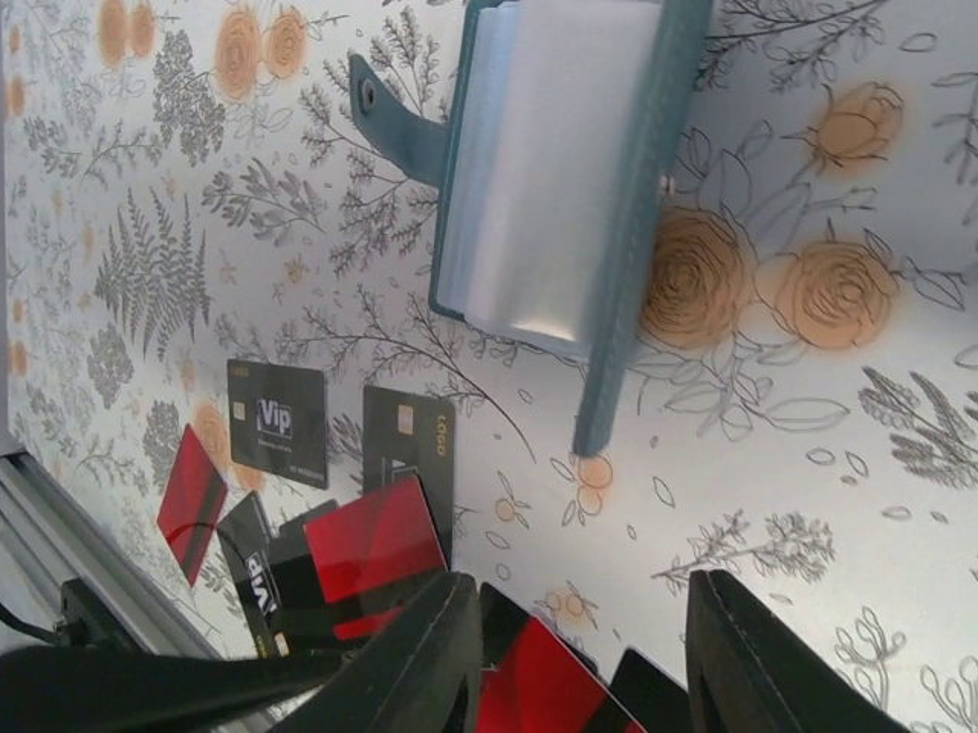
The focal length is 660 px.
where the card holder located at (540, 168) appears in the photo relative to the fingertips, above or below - Above
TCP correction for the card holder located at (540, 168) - Left: 1.7 centimeters; up: 4.3 centimeters
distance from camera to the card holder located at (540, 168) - 19.0 centimeters
